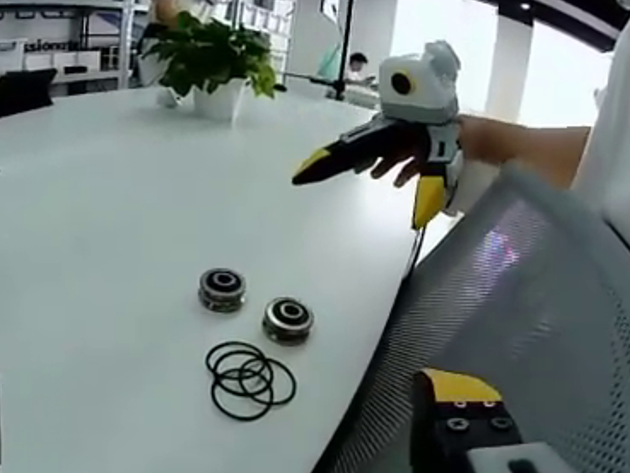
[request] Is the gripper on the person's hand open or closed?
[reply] It is open, with its yellow-tipped fingers spread apart.
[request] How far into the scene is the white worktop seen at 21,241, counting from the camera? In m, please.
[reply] approx. 0.293 m
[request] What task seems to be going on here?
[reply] Sorting or assembling small parts
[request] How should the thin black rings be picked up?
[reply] Gently, without stretching them
